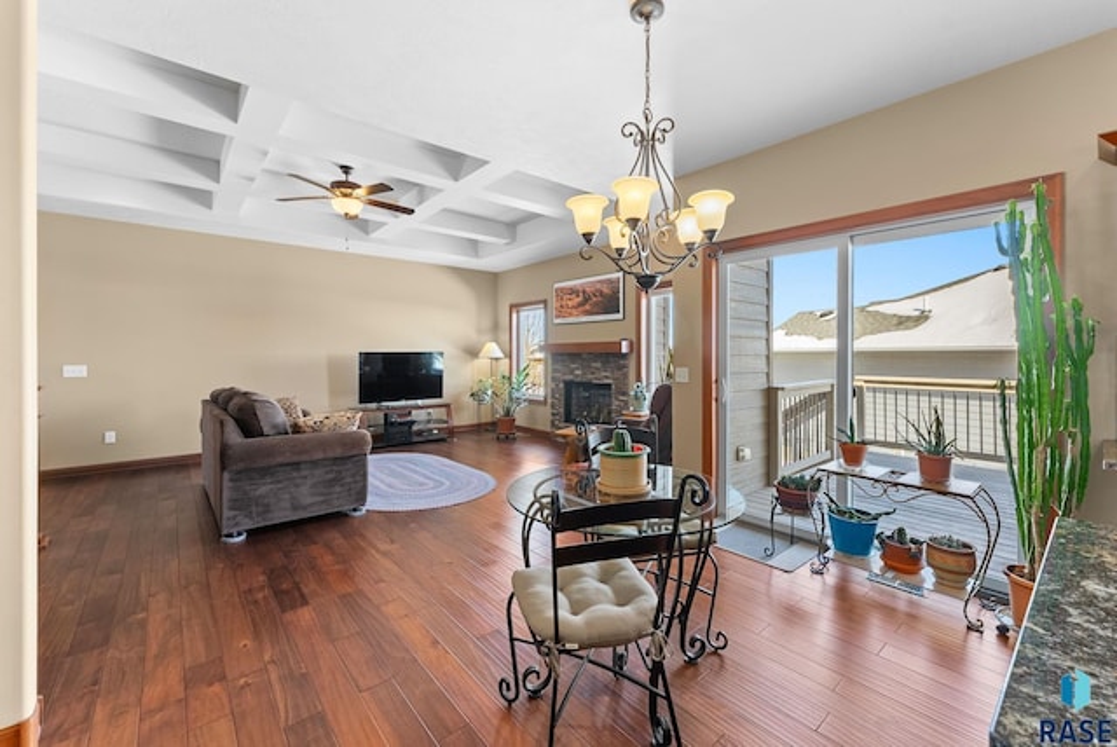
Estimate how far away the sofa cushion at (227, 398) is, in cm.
394.7
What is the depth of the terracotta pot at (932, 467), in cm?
244.5
